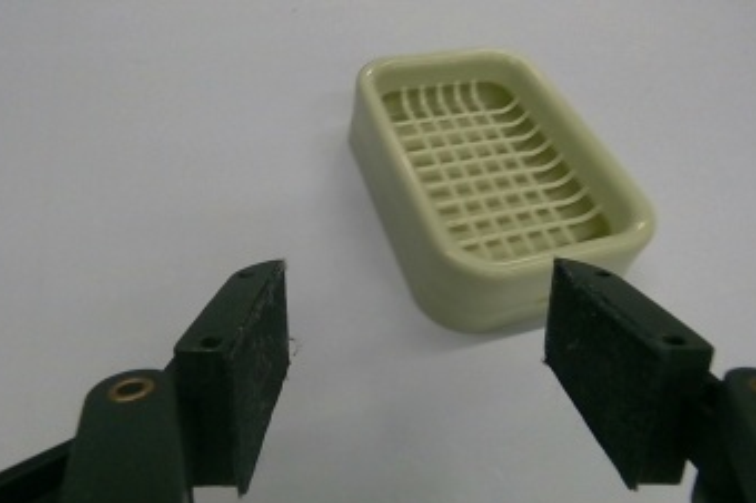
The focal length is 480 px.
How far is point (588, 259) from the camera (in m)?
0.160
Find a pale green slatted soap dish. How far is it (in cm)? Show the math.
Position in the image: (501, 190)
Edge pixels: (384, 225), (583, 125)
Size in the image = √((583 - 384)² + (225 - 125)²) = 223 px
Physical size ≈ 9.1 cm
Distance = focal length × physical size / size in the image = 480 × 9.1 / 223 = 19.6 cm
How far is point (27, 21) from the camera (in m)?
0.260
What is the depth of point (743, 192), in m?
0.229
